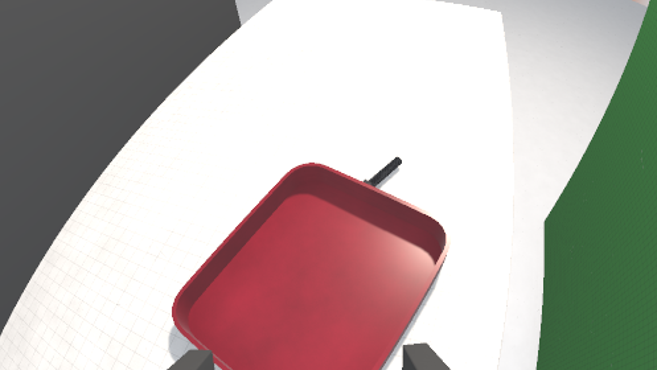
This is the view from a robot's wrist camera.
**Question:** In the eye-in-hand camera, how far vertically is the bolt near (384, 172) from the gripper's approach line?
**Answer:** Up by 9.8 cm

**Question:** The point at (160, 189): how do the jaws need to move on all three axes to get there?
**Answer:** Left by 19.8 cm, up by 8.4 cm, forward by 28.7 cm

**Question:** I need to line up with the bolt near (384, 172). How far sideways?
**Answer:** Right by 6.6 cm

